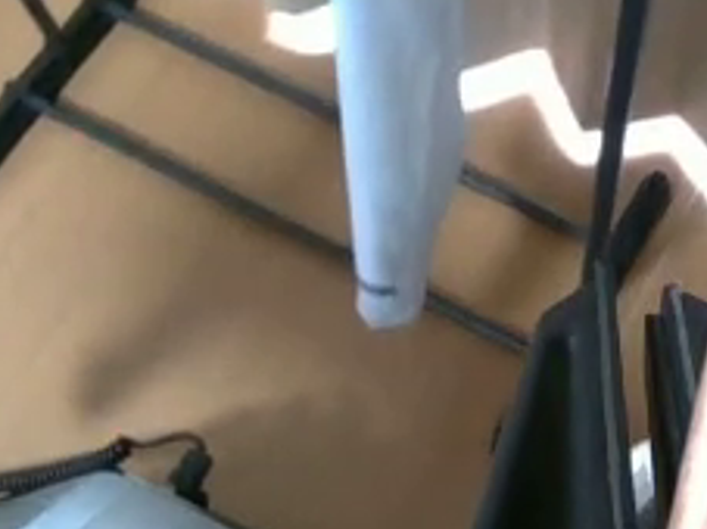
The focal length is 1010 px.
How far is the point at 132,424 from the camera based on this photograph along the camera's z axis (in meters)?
1.166

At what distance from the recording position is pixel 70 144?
1.318 m

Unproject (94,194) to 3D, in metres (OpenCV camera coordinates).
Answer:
(-0.294, -0.078, 1.286)

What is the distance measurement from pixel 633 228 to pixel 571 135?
15.9 cm

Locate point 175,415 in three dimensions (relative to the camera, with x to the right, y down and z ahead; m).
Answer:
(-0.189, 0.169, 1.163)

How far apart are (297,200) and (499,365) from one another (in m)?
0.312

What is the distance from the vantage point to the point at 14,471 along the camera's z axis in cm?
116.4

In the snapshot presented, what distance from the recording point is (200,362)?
3.878 feet

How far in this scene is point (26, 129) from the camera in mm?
1336

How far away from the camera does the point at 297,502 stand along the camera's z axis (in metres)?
1.107

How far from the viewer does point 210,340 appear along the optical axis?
1191 mm

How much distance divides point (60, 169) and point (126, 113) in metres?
0.102

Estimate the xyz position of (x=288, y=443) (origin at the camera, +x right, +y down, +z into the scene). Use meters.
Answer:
(-0.068, 0.198, 1.132)

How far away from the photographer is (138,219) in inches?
49.78

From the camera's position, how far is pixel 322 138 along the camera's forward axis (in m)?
1.262
